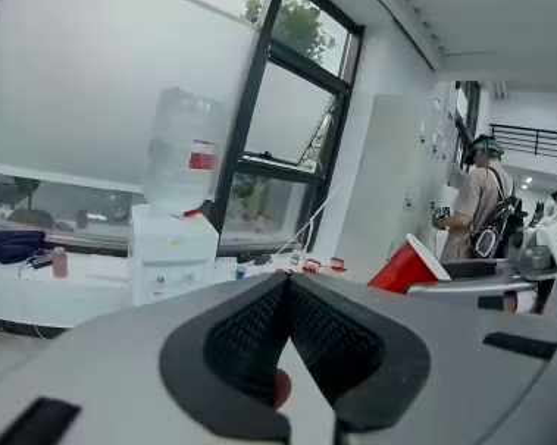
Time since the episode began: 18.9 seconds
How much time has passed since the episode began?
18.9 seconds have passed since the episode began.
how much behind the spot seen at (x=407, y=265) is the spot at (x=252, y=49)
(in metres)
0.945 metres
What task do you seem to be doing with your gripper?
Picking up a small red object
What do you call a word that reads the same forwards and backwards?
A palindrome
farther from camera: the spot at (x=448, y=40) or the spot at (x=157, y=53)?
the spot at (x=448, y=40)
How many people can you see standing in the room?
One person
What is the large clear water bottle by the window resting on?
The large clear water bottle is on top of a white water dispenser.
